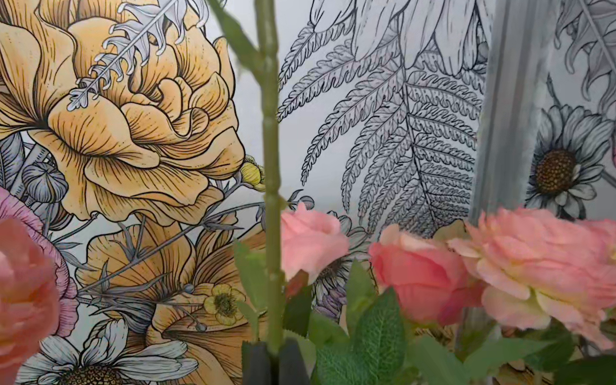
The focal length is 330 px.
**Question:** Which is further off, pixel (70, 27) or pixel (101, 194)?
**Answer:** Pixel (101, 194).

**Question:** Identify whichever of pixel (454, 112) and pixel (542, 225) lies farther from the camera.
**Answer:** Pixel (454, 112).

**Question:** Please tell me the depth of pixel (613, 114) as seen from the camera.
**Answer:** 300 mm.

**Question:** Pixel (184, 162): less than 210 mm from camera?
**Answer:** No.

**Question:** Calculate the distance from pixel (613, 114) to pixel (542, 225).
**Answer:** 186 mm.

